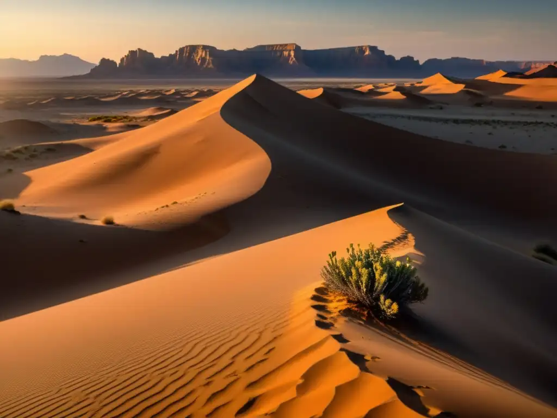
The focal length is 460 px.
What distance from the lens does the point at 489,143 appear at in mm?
32688

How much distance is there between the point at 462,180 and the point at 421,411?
17.9 m

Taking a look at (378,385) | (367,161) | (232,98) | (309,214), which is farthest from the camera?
(232,98)

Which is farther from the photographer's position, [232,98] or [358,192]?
[232,98]

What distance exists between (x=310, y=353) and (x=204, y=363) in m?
0.87

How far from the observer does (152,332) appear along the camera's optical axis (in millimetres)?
4668

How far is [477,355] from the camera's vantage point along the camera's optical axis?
15.3 ft

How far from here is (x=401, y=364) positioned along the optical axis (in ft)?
11.3

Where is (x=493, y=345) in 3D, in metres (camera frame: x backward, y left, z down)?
(-5.02, -2.34, 1.49)

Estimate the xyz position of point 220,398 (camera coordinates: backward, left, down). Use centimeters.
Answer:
(-319, 40, 131)

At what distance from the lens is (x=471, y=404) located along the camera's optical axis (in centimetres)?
297

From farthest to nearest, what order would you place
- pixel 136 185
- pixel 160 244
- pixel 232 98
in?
pixel 232 98 → pixel 136 185 → pixel 160 244

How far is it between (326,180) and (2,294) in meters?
10.2

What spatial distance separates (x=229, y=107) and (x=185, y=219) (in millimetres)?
14100

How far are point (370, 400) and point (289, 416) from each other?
0.50 m

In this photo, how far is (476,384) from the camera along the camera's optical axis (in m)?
3.43

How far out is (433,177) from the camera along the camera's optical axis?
19.4 meters

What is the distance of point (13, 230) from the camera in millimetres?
9586

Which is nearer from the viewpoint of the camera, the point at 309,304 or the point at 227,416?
the point at 227,416

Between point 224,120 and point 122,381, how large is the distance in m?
18.7

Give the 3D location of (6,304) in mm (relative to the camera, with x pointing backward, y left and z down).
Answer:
(-7891, 4658, 1633)

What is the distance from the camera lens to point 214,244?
10547mm

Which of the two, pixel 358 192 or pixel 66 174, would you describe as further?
pixel 66 174
